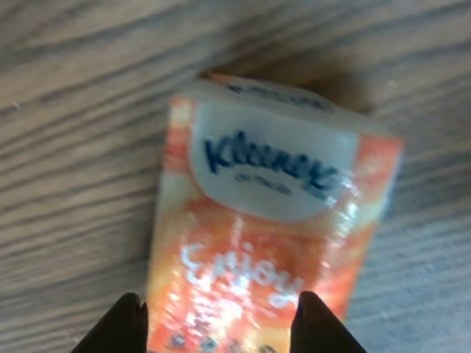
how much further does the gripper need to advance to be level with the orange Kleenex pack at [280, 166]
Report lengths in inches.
0.4 inches
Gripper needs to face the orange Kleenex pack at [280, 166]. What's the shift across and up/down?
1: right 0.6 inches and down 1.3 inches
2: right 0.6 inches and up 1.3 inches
2
